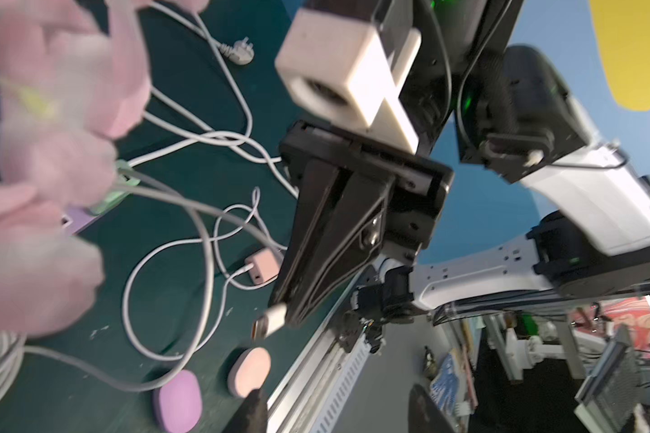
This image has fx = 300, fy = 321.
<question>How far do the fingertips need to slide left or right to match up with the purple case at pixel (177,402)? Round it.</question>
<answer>Left 17 cm.</answer>
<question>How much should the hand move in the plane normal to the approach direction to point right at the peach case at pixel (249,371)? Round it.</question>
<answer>Left 11 cm / down 25 cm.</answer>
